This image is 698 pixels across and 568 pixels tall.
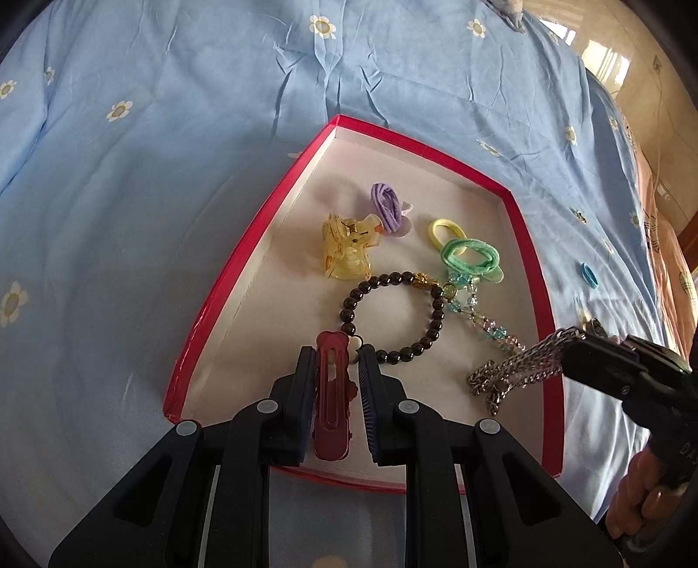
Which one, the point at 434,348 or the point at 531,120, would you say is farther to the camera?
the point at 531,120

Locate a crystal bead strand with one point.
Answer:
[484,323]

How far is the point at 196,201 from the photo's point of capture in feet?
0.57

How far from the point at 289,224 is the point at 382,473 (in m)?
0.16

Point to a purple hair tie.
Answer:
(385,206)

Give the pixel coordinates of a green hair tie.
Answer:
(468, 258)

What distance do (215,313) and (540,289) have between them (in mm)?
228

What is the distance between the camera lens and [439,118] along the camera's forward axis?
1.128ft

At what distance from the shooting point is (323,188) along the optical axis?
202mm

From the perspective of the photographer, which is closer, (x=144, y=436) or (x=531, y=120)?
(x=144, y=436)

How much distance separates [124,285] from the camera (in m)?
0.13

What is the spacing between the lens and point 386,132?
0.24m

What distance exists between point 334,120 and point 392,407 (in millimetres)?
248

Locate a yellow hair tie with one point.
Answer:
(444, 230)

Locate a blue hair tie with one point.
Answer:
[588,275]

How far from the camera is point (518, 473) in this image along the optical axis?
0.153ft

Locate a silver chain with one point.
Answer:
(510, 376)

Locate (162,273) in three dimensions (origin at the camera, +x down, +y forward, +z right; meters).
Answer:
(-0.009, 0.137, -0.104)

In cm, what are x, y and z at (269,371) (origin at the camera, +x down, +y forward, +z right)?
(4.0, 12.1, -3.2)

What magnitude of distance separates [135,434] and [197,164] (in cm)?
22.2

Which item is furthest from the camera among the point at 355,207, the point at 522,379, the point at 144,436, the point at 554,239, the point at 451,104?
the point at 451,104

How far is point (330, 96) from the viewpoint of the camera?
31.8 centimetres

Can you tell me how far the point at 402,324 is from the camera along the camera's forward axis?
0.15 metres
